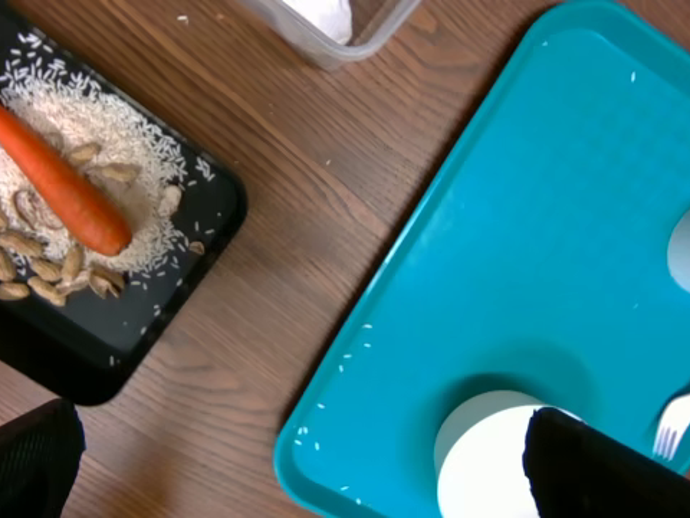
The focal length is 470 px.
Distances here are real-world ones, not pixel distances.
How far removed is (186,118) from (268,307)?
0.141m

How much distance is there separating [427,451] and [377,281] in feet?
0.483

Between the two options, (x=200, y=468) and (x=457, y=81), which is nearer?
(x=457, y=81)

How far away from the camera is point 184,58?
0.966 ft

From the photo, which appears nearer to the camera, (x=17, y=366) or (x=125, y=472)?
(x=17, y=366)

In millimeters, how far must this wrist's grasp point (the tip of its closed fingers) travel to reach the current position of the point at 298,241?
240

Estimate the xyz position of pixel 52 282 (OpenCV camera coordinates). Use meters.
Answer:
(-0.201, 0.016, 0.304)

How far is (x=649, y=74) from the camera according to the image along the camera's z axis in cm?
33.9

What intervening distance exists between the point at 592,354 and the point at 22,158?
42.5 cm

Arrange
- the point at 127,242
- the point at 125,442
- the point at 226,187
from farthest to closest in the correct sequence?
the point at 125,442
the point at 226,187
the point at 127,242

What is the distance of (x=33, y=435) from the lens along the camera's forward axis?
7.5cm

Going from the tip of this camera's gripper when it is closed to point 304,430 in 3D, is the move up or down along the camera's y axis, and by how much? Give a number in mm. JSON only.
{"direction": "down", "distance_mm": 97}

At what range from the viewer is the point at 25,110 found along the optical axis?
279mm

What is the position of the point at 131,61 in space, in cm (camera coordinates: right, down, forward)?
(-13.8, -12.8, 29.0)

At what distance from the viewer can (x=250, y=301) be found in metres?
0.333

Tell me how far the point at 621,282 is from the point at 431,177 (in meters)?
0.168

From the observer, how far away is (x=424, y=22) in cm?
31.2

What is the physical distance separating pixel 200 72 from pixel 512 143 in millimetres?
217

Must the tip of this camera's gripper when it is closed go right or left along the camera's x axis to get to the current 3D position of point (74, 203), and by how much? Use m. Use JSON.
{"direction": "left", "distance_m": 0.155}

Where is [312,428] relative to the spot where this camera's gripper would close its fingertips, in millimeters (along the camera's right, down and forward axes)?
(-16, 95, 261)

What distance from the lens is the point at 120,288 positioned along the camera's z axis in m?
0.312

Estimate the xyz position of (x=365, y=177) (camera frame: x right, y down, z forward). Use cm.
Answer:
(1.4, -5.6, 32.7)

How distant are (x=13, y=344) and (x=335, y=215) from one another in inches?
9.34

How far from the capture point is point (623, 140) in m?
0.346

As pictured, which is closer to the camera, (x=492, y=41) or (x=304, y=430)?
(x=492, y=41)

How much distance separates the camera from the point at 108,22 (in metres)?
0.283

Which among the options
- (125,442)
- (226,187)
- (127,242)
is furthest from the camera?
(125,442)
